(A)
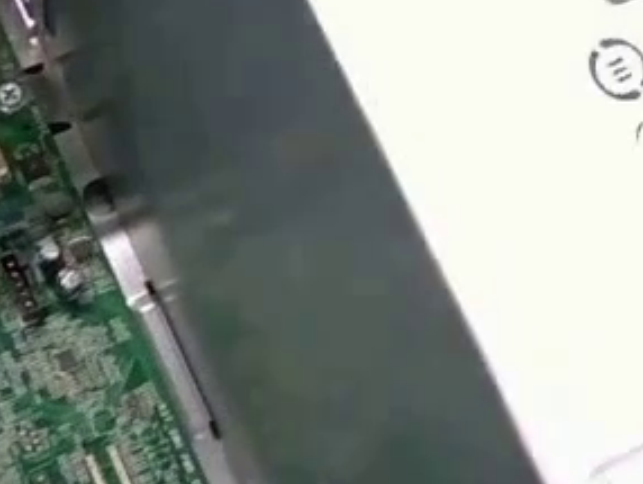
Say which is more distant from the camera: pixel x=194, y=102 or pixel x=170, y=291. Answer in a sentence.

Given pixel x=194, y=102 and pixel x=170, y=291, the farther one from the lens is pixel x=170, y=291.

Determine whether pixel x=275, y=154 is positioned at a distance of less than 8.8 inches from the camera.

yes

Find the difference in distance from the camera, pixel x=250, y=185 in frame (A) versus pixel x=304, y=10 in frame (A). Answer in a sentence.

The depth of pixel x=250, y=185 in frame (A) minus the depth of pixel x=304, y=10 in frame (A) comes out to 1.4 inches.

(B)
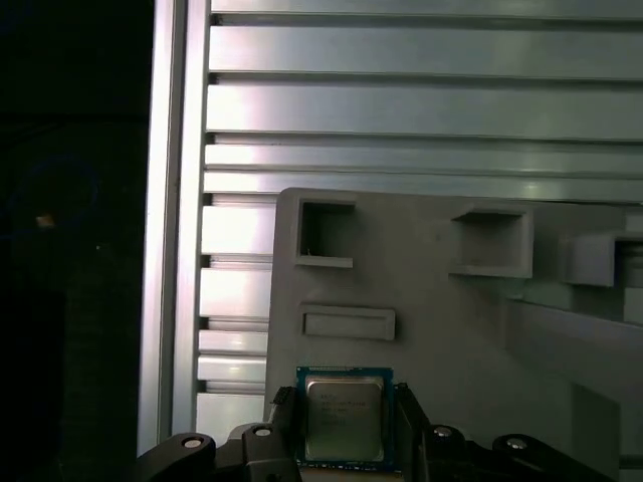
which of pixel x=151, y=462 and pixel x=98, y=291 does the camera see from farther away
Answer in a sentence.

Comparing how far pixel x=151, y=462 and pixel x=98, y=291 are from the camera, the farther is pixel x=98, y=291.

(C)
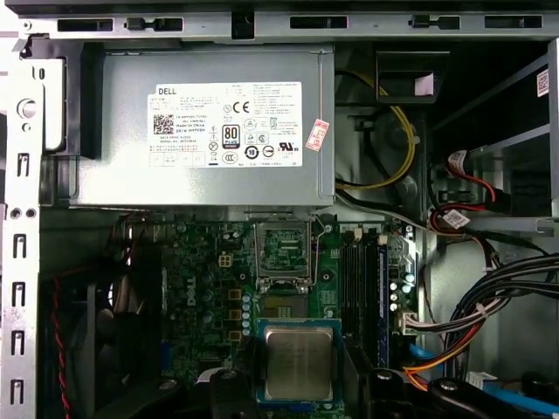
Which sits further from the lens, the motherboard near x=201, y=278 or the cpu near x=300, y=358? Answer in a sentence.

When the cpu near x=300, y=358 and the motherboard near x=201, y=278 are compared by camera distance, the farther is the motherboard.

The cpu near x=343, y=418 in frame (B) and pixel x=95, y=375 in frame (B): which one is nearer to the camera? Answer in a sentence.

In the depth comparison of the cpu near x=343, y=418 in frame (B) and pixel x=95, y=375 in frame (B), the closer one is the cpu near x=343, y=418 in frame (B).

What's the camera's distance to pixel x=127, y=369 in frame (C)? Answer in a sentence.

Pixel x=127, y=369 in frame (C) has a depth from the camera of 8.5 inches.

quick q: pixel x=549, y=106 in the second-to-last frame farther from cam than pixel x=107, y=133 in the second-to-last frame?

no

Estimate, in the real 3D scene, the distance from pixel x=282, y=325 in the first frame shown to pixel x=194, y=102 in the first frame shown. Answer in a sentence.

Pixel x=282, y=325 in the first frame shown and pixel x=194, y=102 in the first frame shown are 1.4 inches apart.

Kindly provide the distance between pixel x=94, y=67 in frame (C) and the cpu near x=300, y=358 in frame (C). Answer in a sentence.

Pixel x=94, y=67 in frame (C) and the cpu near x=300, y=358 in frame (C) are 6.7 inches apart.

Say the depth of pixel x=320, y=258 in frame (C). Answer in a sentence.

From where the picture was taken, pixel x=320, y=258 in frame (C) is about 12.2 inches away.

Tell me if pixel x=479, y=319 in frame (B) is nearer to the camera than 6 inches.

no

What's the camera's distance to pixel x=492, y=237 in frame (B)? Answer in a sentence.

The picture puts pixel x=492, y=237 in frame (B) at a depth of 9.5 inches.

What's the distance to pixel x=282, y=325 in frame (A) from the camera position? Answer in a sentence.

Measured from the camera, pixel x=282, y=325 in frame (A) is 5.4 inches away.

